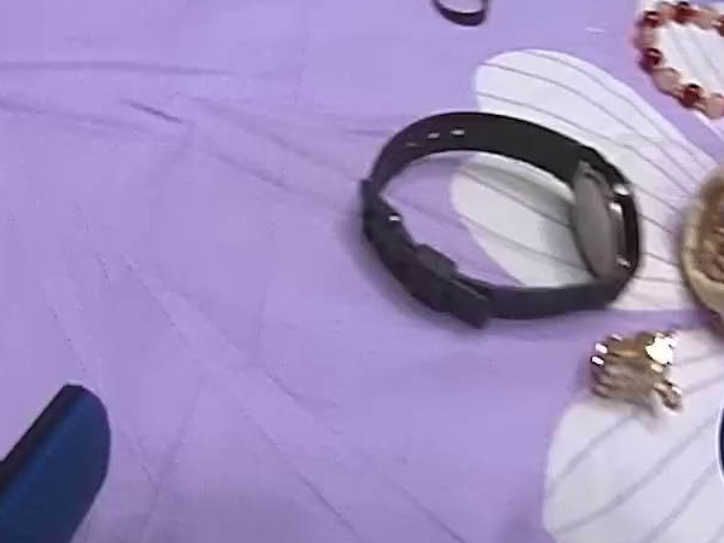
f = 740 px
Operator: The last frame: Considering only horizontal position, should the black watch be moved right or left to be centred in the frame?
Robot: left
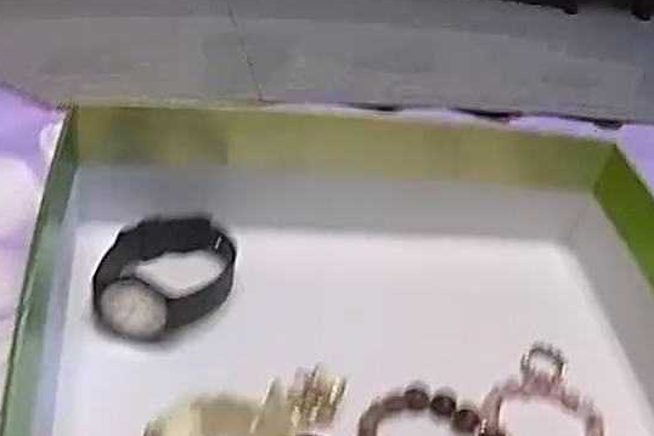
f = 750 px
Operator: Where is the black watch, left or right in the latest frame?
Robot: left
